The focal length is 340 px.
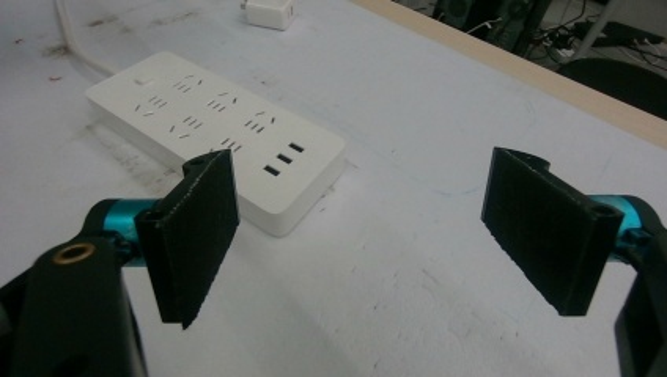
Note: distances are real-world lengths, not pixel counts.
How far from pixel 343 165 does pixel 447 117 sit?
0.421 feet

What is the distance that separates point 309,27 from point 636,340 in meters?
0.440

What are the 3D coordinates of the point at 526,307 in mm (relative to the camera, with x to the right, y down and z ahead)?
(124, 76, 217)

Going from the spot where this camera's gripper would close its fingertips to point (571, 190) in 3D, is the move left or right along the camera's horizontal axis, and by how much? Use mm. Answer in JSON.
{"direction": "right", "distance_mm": 48}

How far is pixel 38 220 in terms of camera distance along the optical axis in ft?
0.789

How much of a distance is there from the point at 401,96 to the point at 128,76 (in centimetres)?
25.6

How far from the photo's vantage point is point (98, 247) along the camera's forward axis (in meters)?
0.069

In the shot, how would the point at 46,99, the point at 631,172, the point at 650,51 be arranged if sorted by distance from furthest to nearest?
1. the point at 650,51
2. the point at 46,99
3. the point at 631,172

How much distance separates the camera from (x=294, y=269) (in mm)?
226

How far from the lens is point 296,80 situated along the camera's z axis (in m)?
0.356

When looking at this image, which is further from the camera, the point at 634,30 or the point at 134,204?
the point at 634,30

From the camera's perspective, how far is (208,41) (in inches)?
15.67

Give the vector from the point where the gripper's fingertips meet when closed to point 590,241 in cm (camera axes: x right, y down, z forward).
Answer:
(4.6, 0.5, -4.0)

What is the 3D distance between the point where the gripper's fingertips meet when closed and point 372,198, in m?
0.155

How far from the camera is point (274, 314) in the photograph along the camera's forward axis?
20.8 centimetres

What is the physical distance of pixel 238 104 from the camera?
282 millimetres

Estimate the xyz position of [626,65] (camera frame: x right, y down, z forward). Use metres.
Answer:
(0.735, -0.308, 0.850)

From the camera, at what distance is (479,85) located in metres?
0.366

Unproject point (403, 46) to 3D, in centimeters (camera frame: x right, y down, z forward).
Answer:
(8.4, -17.0, 40.9)

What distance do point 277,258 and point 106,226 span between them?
157 mm

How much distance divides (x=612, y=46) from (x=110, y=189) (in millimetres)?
2315

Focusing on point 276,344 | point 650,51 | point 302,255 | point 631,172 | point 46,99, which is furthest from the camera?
point 650,51

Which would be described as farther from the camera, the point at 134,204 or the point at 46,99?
the point at 46,99

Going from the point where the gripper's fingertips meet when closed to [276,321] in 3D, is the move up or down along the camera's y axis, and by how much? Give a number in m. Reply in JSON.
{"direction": "down", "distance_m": 0.074}

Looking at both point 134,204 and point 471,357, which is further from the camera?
point 471,357

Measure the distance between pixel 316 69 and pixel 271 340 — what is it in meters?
0.277

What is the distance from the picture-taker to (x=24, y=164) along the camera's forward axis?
27.2 centimetres
